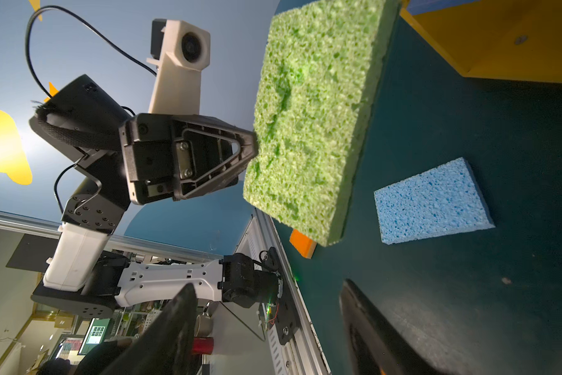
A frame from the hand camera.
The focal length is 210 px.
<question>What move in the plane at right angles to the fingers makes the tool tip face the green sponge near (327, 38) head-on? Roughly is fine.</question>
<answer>right: 1 inch, then up: 4 inches</answer>
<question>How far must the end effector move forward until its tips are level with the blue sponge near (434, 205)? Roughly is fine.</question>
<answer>roughly 6 inches</answer>
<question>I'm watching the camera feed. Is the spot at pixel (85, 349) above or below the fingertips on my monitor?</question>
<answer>below</answer>
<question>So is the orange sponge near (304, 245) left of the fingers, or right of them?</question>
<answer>right</answer>
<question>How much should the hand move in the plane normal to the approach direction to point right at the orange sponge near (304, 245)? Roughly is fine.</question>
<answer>right: 4 inches; down: 10 inches</answer>
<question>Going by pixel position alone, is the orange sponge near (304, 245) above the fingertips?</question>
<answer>yes</answer>
